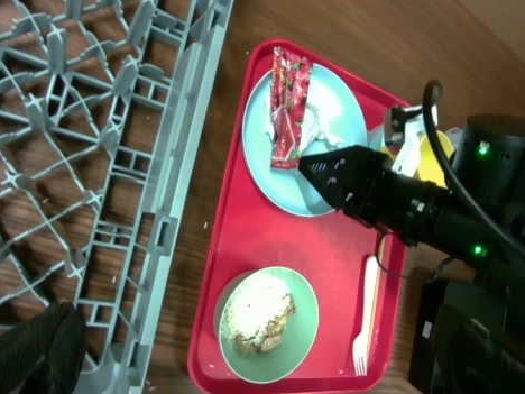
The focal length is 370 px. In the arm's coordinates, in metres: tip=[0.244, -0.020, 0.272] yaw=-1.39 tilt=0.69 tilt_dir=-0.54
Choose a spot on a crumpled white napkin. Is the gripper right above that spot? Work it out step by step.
Crumpled white napkin: pixel (323, 125)
Going straight down, the gripper lands at: (117, 237)
Offset right in the picture ~ 0.245 m
Offset up in the picture ~ 0.136 m
Picture right, in the arm's axes = (cos(yaw), sin(yaw)) = (cos(-1.39), sin(-1.39)) = (0.180, -0.984)
Picture up, in the arm's axes = (-sin(yaw), cos(yaw)) = (0.984, 0.180)
Move = offset right * picture right + offset up * picture up = 0.245 * (0.180, -0.984) + 0.136 * (0.984, 0.180) = (0.178, -0.217) m
Goal = tip + move = (0.244, -0.020) + (0.178, -0.217) = (0.422, -0.237) m
Length of the move = sqrt(0.178**2 + (-0.217)**2) = 0.281 m
Lined up (within 0.02 m)? 0.281 >= 0.02, so no
